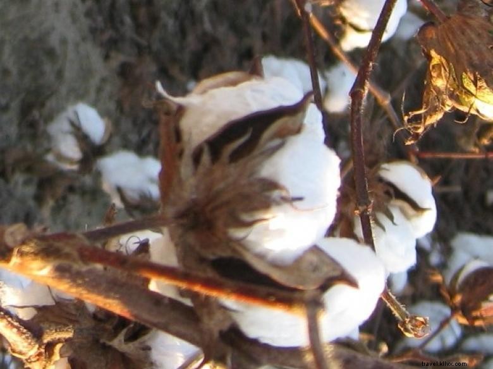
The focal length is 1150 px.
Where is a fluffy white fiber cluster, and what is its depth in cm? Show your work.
Pixel: (403, 216)
Edges: (392, 272), (412, 164)
Size in pixels = √((412 - 392)² + (272 - 164)²) = 110 px
Physical size ≈ 5.5 cm
Distance from the camera = focal length · physical size / size in pixels = 1150 · 5.5 / 110 = 57.5 cm
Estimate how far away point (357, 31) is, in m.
0.676
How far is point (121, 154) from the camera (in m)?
0.680
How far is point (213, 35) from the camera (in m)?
0.737
